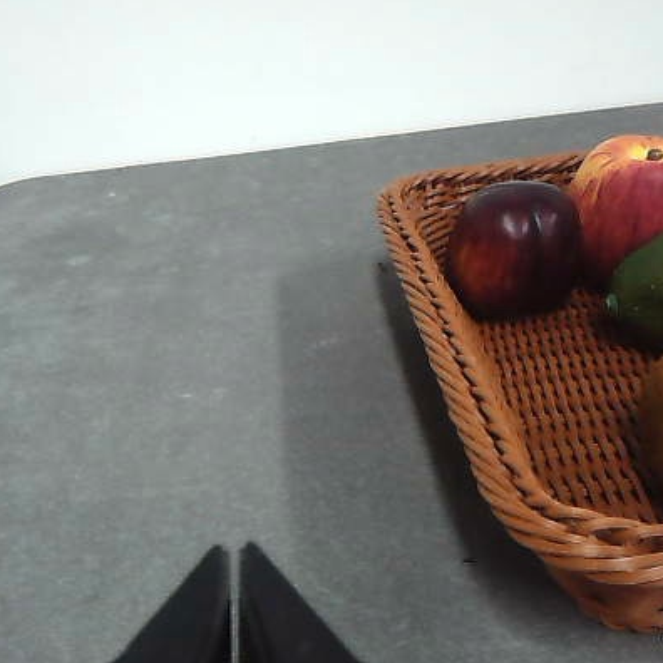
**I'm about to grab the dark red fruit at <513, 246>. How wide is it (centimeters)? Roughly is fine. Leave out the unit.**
6

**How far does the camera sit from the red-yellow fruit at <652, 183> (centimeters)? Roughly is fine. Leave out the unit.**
34

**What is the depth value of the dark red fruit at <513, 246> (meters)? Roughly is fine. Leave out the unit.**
0.35

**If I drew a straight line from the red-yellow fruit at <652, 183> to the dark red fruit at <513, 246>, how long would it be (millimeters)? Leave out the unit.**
66

